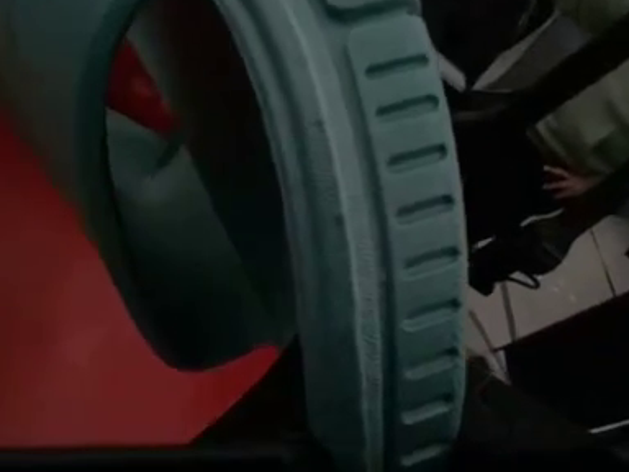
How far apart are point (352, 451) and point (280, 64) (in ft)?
0.157

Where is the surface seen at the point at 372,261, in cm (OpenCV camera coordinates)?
(0.7, 0.3, 6.2)

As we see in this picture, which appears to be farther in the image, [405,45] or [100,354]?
[100,354]

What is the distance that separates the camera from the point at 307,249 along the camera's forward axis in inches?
2.54

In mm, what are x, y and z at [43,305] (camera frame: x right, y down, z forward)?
(-223, 57, 432)

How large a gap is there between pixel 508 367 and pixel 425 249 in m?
2.283

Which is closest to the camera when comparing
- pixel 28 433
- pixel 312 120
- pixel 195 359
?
pixel 312 120

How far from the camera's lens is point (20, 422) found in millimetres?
376

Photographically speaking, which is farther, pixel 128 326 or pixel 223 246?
pixel 128 326

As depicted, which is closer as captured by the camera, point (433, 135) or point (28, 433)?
point (433, 135)

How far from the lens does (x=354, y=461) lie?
65 millimetres

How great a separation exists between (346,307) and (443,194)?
0.058ft

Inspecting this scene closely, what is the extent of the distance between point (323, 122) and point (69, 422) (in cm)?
41.5

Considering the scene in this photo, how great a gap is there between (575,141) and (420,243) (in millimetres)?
1258

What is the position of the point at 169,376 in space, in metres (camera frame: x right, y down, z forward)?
(-0.130, 0.126, 0.472)

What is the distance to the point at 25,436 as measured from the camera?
1.224 feet

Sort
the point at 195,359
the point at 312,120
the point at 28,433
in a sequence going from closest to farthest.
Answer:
the point at 312,120 → the point at 195,359 → the point at 28,433

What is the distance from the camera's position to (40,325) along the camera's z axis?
1.385ft

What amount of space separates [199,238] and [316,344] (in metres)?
0.094

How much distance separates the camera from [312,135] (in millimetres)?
62

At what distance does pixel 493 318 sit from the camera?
2277 mm

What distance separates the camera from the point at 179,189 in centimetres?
15.2

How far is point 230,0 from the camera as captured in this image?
2.62 inches
